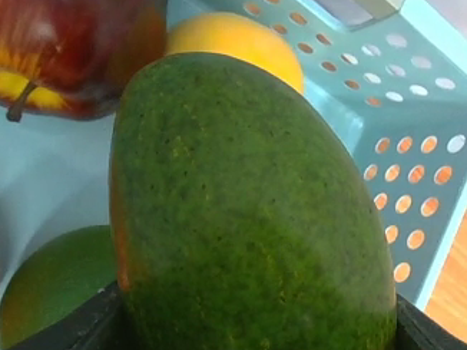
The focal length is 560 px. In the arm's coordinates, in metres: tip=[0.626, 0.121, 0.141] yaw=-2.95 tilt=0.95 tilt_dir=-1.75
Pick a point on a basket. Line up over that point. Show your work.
Basket: pixel (406, 92)
Spot straight below the gripper: (263, 300)
Error right in the picture ~ 0.099 m
Error up in the picture ~ 0.081 m
Picture right, in the arm's axes = (cos(yaw), sin(yaw)) = (cos(-2.95), sin(-2.95)) = (-0.982, -0.190)
Picture up, in the arm's axes = (-sin(yaw), cos(yaw)) = (0.190, -0.982)
Move = error right * picture right + error up * picture up = 0.099 * (-0.982, -0.190) + 0.081 * (0.190, -0.982) = (-0.082, -0.098) m
Goal = tip + move = (0.626, 0.121) + (-0.082, -0.098) = (0.544, 0.023) m
Distance to move = sqrt((-0.082)**2 + (-0.098)**2) = 0.128 m
Lined up before moving (within 0.02 m)? 0.128 >= 0.02, so no
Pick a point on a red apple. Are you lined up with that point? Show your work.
Red apple: pixel (46, 3)
Spot straight below the gripper: (263, 300)
Error right in the picture ~ -0.052 m
Error up in the picture ~ 0.082 m
Picture right, in the arm's axes = (cos(yaw), sin(yaw)) = (cos(-2.95), sin(-2.95)) = (-0.982, -0.190)
Picture up, in the arm's axes = (-sin(yaw), cos(yaw)) = (0.190, -0.982)
Move = error right * picture right + error up * picture up = -0.052 * (-0.982, -0.190) + 0.082 * (0.190, -0.982) = (0.067, -0.071) m
Goal = tip + move = (0.626, 0.121) + (0.067, -0.071) = (0.693, 0.050) m
Distance to move = sqrt(0.067**2 + (-0.071)**2) = 0.098 m
Lined up (within 0.02 m)? 0.098 >= 0.02, so no
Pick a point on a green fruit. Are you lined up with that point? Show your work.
Green fruit: pixel (255, 281)
Spot straight below the gripper: (263, 300)
Error right in the picture ~ -0.023 m
Error up in the picture ~ 0.011 m
Picture right, in the arm's axes = (cos(yaw), sin(yaw)) = (cos(-2.95), sin(-2.95)) = (-0.982, -0.190)
Picture up, in the arm's axes = (-sin(yaw), cos(yaw)) = (0.190, -0.982)
Move = error right * picture right + error up * picture up = -0.023 * (-0.982, -0.190) + 0.011 * (0.190, -0.982) = (0.025, -0.006) m
Goal = tip + move = (0.626, 0.121) + (0.025, -0.006) = (0.651, 0.115) m
Distance to move = sqrt(0.025**2 + (-0.006)**2) = 0.026 m
Lined up (within 0.02 m)? 0.026 >= 0.02, so no
